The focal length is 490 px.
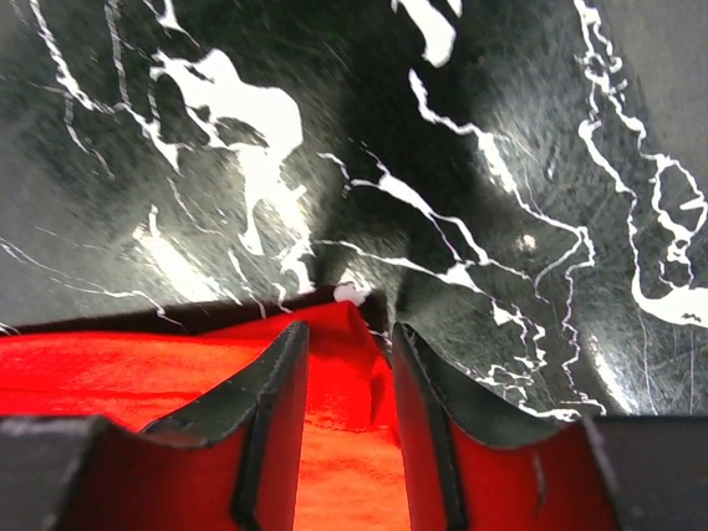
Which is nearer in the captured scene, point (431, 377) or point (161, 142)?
point (431, 377)

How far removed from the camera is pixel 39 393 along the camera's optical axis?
0.174 meters

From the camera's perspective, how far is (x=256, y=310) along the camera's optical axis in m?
0.159

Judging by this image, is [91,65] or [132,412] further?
[132,412]

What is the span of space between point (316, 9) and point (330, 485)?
17.5 cm

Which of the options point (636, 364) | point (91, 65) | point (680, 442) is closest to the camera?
point (680, 442)

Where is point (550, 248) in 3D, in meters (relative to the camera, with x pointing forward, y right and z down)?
(0.138, 0.056, -0.005)

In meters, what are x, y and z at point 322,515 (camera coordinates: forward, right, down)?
(0.216, -0.014, 0.112)

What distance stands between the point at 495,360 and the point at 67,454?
0.146 m

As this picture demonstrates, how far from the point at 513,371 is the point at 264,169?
0.340ft

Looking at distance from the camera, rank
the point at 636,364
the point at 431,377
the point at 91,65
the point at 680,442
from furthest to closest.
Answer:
the point at 636,364 → the point at 91,65 → the point at 431,377 → the point at 680,442

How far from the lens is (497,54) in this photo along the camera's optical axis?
11.3 centimetres

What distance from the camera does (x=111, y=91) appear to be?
126mm

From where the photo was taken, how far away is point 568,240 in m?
0.136

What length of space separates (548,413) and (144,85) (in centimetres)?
16.4

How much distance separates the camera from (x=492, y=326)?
0.154 metres

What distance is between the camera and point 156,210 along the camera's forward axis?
14.4 centimetres

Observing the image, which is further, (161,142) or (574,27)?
(161,142)

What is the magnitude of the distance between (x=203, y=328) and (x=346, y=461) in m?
0.077

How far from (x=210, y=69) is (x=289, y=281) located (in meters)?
0.064

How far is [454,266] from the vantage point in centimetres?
14.4

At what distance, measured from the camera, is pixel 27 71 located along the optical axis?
12.5 cm

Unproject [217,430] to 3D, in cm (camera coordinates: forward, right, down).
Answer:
(7.1, -2.0, 2.4)
